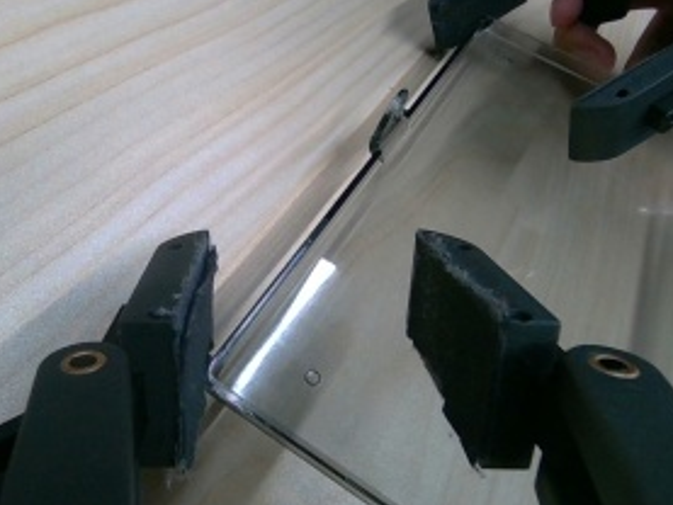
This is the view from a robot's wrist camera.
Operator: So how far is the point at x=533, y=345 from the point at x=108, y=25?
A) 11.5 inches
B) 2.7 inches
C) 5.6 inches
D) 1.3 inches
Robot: C) 5.6 inches
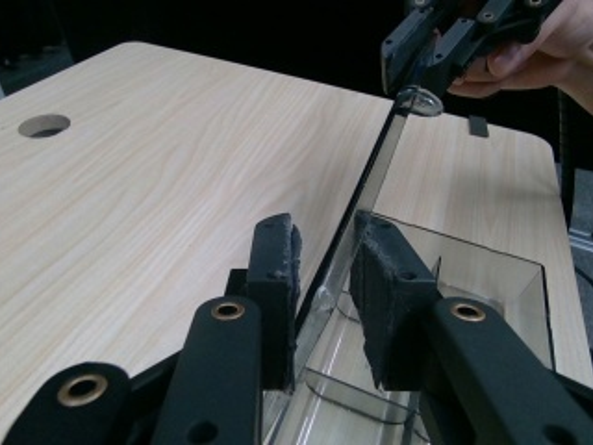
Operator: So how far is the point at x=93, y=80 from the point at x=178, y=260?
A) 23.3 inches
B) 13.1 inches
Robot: B) 13.1 inches
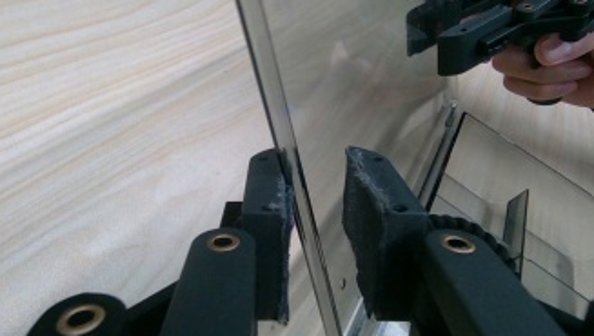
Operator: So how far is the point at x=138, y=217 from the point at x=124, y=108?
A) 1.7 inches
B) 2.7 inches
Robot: B) 2.7 inches
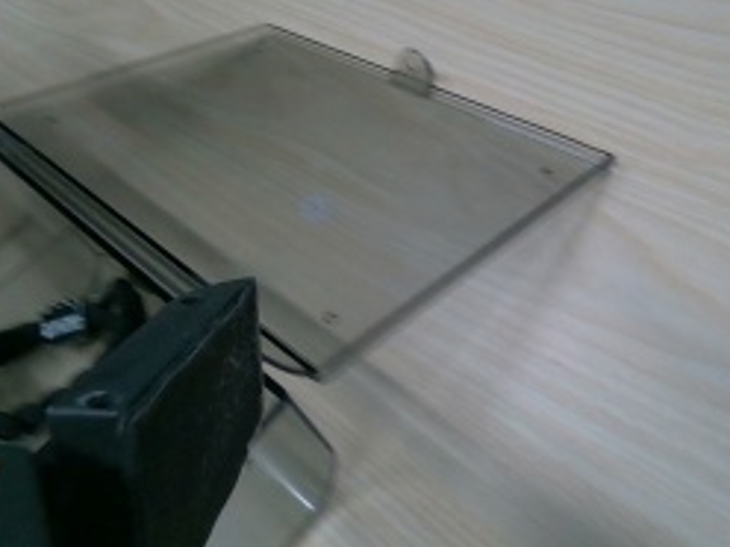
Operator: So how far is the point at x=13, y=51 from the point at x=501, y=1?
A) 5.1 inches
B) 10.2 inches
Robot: B) 10.2 inches
